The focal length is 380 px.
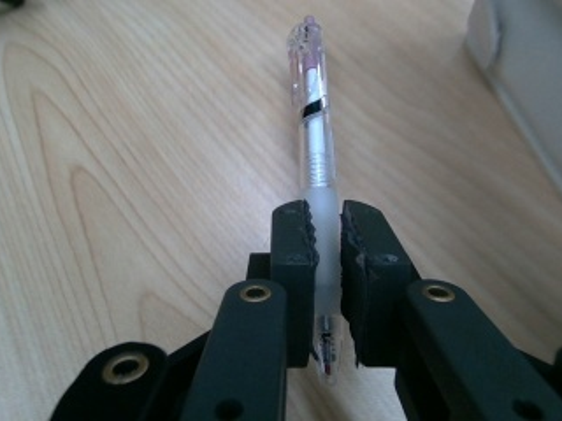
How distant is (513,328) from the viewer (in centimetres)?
11.1

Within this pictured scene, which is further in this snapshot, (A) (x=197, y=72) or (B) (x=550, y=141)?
(A) (x=197, y=72)

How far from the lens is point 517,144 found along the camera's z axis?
0.492ft

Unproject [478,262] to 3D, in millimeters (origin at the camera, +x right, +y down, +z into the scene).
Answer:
(65, 17, 123)

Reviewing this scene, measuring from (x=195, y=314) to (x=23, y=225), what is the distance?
6.8 cm

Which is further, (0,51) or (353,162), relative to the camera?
(0,51)

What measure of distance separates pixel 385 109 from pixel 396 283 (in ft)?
0.346

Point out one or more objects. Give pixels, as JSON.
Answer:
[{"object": "clear pen", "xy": [313, 114]}]

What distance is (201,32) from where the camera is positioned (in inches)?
7.35

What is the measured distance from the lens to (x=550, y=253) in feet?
0.408

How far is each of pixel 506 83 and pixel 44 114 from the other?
191mm

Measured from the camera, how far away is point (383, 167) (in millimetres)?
143

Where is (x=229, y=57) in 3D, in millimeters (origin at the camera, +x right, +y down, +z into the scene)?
(-24, -71, 177)

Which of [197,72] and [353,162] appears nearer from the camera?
[353,162]

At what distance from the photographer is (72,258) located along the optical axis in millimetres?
123

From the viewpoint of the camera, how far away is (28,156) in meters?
0.146

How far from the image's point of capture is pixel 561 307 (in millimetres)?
115

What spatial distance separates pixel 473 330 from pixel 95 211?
12.1 cm
